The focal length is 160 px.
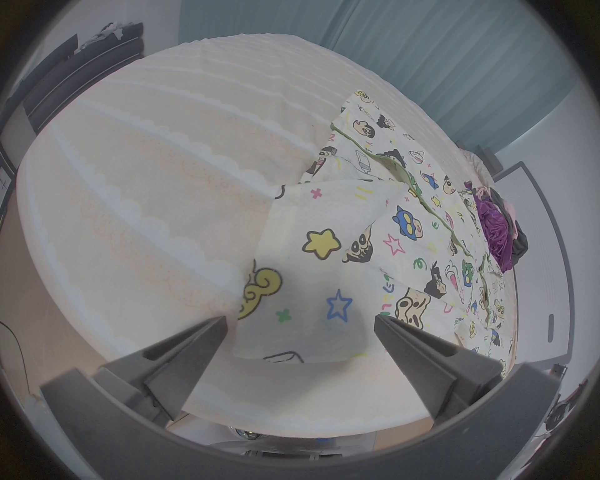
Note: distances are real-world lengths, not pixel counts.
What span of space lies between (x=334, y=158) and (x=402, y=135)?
0.273m

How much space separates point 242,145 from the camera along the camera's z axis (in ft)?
0.438

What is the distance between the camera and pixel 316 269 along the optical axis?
0.344ft

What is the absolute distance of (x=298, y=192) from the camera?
110mm

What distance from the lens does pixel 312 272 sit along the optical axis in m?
0.104

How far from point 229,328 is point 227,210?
77mm

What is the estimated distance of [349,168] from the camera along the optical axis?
157 mm

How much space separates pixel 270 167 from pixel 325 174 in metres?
0.050

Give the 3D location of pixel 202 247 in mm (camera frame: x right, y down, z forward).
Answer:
(-62, 5, 94)

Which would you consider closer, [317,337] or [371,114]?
[317,337]

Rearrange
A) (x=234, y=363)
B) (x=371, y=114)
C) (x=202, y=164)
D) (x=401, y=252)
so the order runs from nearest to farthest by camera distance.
1. (x=234, y=363)
2. (x=202, y=164)
3. (x=401, y=252)
4. (x=371, y=114)

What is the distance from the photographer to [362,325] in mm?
104

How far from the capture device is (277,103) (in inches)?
6.89

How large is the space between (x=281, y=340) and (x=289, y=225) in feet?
0.244

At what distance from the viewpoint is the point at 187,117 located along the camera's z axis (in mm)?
124

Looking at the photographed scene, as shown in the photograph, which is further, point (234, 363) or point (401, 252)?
point (401, 252)

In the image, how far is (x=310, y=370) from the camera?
88mm

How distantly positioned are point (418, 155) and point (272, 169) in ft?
1.100

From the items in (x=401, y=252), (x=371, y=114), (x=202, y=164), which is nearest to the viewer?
(x=202, y=164)

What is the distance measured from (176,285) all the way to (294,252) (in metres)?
0.077

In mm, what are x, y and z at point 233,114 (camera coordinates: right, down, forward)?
(-73, -139, 144)

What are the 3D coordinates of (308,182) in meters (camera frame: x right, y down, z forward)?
(0.008, -0.049, 0.134)

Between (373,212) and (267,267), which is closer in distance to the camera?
(267,267)
